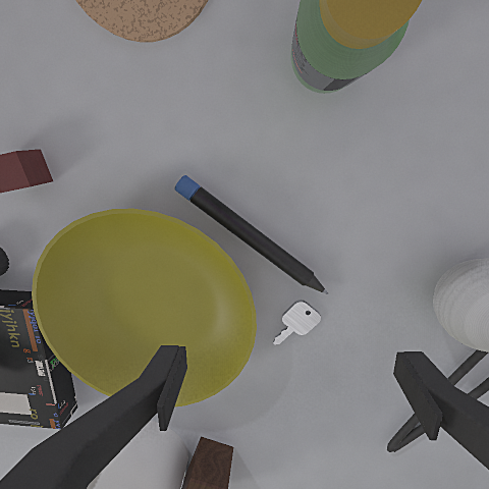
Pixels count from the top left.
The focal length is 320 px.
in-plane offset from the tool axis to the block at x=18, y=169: 162 mm left; 55 mm up
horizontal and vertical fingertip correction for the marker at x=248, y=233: 20 mm left; 14 mm up
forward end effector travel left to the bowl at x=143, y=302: 121 mm
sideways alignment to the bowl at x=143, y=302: 101 mm left
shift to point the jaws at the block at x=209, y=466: 53 mm left; 190 mm down
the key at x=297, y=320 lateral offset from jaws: 17 mm right
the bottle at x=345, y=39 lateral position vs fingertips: 17 mm right
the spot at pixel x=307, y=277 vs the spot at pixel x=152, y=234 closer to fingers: the spot at pixel x=307, y=277
